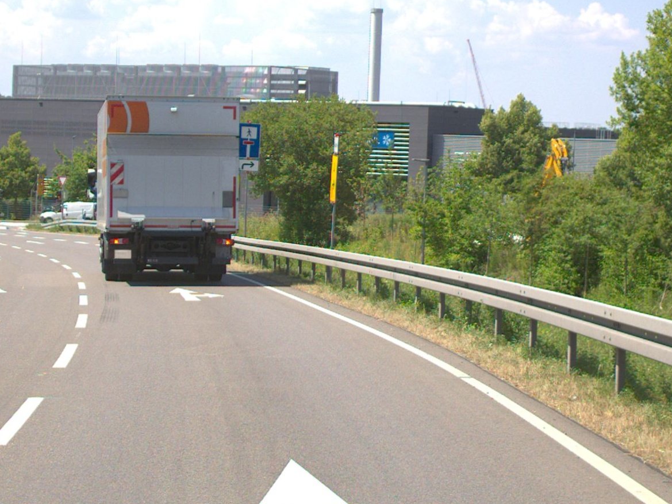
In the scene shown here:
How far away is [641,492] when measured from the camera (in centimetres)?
1082

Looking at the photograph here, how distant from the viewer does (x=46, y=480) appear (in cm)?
1100

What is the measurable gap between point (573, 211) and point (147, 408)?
4952 centimetres

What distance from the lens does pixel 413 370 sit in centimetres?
1829

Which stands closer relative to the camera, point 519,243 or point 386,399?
point 386,399

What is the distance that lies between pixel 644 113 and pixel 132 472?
101 feet

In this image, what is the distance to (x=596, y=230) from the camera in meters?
60.5

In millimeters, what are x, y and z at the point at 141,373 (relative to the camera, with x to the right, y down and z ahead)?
(-1758, 1091, 17786)

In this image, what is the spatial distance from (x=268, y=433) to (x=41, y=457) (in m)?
1.90

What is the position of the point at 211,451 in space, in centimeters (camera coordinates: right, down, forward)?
(-78, 124, 1236)

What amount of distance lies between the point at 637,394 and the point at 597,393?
22.2 inches

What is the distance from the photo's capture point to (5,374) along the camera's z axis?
17421 millimetres

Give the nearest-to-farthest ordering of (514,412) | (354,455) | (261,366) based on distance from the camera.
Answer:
(354,455) → (514,412) → (261,366)

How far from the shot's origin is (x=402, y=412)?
14.6 metres

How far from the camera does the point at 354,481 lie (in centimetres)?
1097

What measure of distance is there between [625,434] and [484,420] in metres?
1.30

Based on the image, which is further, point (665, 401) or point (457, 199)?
point (457, 199)

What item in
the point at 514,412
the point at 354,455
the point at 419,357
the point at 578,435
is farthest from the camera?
the point at 419,357

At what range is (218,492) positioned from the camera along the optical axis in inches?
415

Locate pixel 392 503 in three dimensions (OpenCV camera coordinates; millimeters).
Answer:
(301, 1325, 10439)

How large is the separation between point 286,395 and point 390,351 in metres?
4.57

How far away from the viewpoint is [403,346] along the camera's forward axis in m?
21.4

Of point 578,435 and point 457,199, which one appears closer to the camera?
point 578,435
